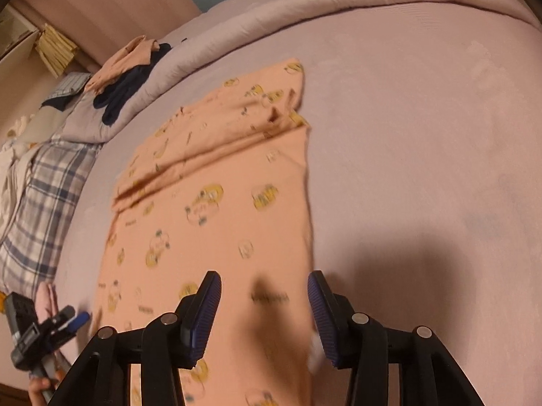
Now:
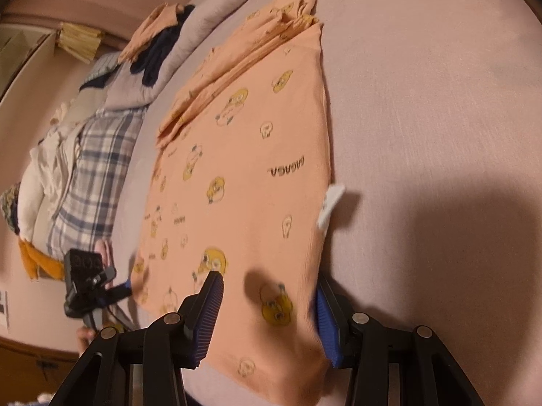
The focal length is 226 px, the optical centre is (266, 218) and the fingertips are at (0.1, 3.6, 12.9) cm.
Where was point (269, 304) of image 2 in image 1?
out of view
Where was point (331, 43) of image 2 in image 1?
[318, 159]
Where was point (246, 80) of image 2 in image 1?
[220, 173]
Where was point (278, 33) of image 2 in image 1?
[263, 130]
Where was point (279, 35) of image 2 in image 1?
[263, 132]
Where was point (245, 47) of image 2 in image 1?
[224, 134]
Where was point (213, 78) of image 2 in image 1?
[184, 158]
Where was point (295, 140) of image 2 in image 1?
[278, 274]
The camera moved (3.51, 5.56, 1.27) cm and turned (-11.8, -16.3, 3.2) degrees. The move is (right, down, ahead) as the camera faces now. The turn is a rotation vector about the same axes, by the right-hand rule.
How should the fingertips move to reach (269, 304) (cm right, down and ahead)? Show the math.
Same point in image 1: out of view, so can't triangulate
Estimated depth ≈ 12.1 cm
Right of the camera ≈ 0.2 cm
Down from the camera ≈ 4.8 cm
Offset = (right, down, depth) - fingertips = (0.2, 4.8, 12.1) - (0.1, 3.6, 12.9) = (0.1, 1.2, -0.8) cm
Would closing now pinch that exact spot? yes
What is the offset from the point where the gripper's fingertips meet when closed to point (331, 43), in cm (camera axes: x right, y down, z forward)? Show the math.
Same point in image 1: (318, 159)
Lens distortion: too large to triangulate
Estimated depth ≈ 13.6 cm
Right of the camera ≈ 5.3 cm
Down from the camera ≈ -14.2 cm
Offset = (right, down, depth) - fingertips = (5.3, -14.2, 13.6) - (0.1, 3.6, 12.9) = (5.2, -17.8, 0.7) cm
Would closing now pinch that exact spot? no
